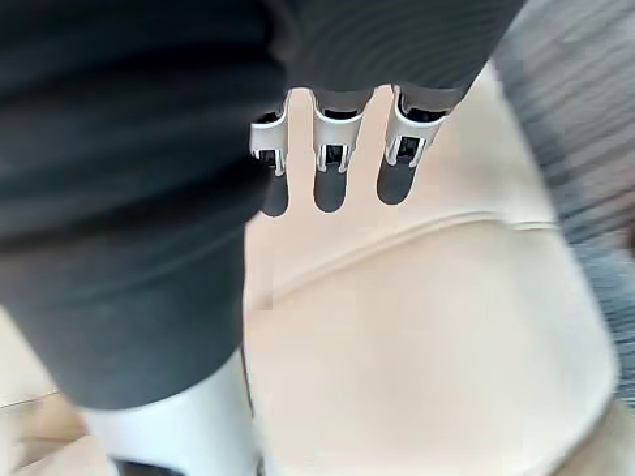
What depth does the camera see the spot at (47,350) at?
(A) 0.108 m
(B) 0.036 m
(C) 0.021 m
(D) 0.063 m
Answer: D
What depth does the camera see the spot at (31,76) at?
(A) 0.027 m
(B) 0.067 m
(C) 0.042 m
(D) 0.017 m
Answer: C
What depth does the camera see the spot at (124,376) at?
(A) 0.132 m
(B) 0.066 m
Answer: B
